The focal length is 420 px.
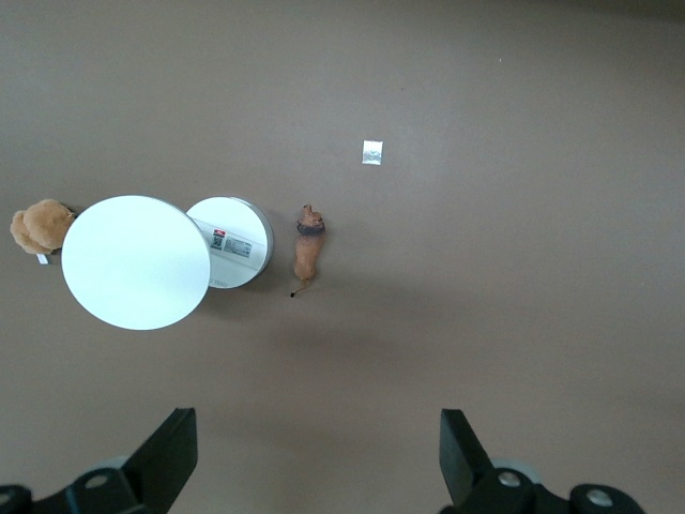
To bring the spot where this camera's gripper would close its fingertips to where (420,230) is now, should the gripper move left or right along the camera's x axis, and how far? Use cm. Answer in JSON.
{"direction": "right", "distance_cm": 10.9}

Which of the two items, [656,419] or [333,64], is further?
[656,419]

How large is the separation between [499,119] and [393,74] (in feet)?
0.482

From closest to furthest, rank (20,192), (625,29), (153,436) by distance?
(153,436) → (625,29) → (20,192)

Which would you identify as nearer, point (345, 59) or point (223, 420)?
point (345, 59)

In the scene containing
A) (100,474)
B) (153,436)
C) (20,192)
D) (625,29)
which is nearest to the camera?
(100,474)

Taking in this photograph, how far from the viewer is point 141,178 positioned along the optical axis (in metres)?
0.551

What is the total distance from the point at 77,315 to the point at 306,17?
0.508m

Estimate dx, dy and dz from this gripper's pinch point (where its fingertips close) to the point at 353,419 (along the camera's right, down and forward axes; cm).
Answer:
(2.2, 16.4, 43.1)

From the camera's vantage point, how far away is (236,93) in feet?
1.741

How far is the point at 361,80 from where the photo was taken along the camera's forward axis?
20.66 inches

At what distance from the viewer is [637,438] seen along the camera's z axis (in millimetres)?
588

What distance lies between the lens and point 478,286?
56.1 cm

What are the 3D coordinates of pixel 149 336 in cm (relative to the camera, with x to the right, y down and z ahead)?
(-27.8, 10.6, 58.4)

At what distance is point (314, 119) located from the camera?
0.534 meters

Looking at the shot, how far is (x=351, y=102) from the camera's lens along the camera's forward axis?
52.9 centimetres

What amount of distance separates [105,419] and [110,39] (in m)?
0.525

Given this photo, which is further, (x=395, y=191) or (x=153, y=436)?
(x=395, y=191)

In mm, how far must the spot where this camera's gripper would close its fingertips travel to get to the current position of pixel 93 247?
273

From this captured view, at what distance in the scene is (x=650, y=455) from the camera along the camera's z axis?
59.1cm

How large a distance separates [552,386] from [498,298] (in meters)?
0.152

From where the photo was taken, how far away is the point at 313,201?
55.0 cm

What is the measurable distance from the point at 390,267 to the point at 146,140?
1.193 feet

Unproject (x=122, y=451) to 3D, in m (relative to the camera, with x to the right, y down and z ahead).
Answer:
(-0.333, 0.283, 0.613)

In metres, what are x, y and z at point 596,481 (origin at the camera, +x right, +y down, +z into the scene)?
(0.365, 0.320, 0.599)

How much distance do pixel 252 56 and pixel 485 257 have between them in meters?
0.400

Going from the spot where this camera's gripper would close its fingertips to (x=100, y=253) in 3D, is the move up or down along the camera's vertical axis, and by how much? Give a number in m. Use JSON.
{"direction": "up", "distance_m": 0.069}
